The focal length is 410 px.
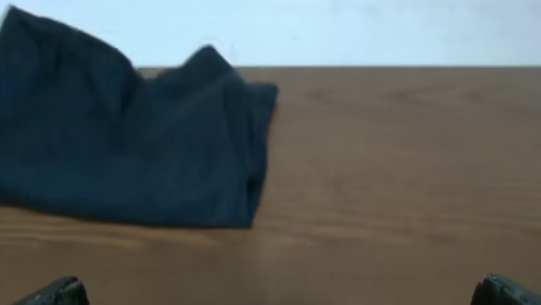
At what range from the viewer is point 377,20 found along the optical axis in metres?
0.565

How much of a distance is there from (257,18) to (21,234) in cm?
39.2

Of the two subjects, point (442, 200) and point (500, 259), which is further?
point (442, 200)

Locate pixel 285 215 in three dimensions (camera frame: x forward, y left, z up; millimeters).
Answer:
(340, -13, -52)

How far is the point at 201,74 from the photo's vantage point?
44.4cm

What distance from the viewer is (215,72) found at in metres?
0.440

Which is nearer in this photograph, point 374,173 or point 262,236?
point 262,236

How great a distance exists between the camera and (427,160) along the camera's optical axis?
1.323 ft

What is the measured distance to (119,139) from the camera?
1.242ft

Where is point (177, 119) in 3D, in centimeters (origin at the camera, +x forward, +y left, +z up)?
(37.9, 8.5, 3.0)

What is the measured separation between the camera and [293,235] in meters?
0.322

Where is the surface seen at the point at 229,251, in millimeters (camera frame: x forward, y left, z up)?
(308, 31, -75)

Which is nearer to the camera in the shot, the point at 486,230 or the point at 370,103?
the point at 486,230

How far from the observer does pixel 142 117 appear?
42.2 cm

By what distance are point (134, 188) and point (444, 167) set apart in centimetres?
28.5

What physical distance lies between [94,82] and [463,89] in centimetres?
45.4

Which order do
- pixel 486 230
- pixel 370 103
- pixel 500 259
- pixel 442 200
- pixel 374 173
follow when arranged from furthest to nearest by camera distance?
pixel 370 103 → pixel 374 173 → pixel 442 200 → pixel 486 230 → pixel 500 259

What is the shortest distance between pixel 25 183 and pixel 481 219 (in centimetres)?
36.6

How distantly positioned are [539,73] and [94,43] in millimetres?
593

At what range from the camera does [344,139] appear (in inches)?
17.18

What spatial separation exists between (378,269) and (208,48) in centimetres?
29.9

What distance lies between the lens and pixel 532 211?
340 mm

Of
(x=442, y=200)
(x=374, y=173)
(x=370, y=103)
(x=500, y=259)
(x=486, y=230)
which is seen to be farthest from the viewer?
(x=370, y=103)
